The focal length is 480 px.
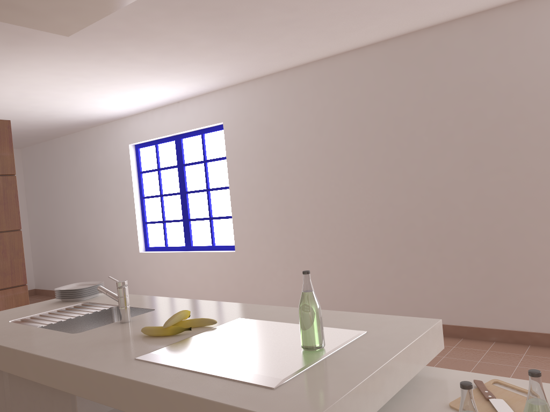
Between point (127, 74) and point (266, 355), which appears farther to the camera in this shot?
point (127, 74)

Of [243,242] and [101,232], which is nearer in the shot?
[243,242]

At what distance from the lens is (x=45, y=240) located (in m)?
7.80

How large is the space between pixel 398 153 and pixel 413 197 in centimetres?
40

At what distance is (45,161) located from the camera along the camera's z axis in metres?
7.63

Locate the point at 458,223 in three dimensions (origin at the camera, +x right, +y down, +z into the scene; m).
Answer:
(1.45, 0.14, 3.77)

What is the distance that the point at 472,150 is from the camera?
144 inches

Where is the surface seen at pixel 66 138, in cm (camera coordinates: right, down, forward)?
(-315, -102, 720)

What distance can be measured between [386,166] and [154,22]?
2.18m

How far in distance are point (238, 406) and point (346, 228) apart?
3.41 metres

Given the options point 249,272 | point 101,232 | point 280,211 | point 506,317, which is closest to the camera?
point 506,317

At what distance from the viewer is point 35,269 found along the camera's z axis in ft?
26.5

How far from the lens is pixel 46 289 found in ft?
25.8

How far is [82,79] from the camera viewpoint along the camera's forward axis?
4323mm

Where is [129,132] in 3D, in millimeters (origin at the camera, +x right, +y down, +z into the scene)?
(-1906, -962, 6247)

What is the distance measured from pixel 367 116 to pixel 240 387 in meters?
3.37

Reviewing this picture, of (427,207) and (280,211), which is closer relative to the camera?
(427,207)

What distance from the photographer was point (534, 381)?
91cm

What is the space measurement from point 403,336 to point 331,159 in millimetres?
3088

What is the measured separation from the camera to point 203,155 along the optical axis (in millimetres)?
5579

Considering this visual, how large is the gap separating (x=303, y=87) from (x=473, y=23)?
5.17ft

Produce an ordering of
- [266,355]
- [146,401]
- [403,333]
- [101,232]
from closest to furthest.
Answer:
[146,401]
[266,355]
[403,333]
[101,232]

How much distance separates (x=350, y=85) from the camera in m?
4.26
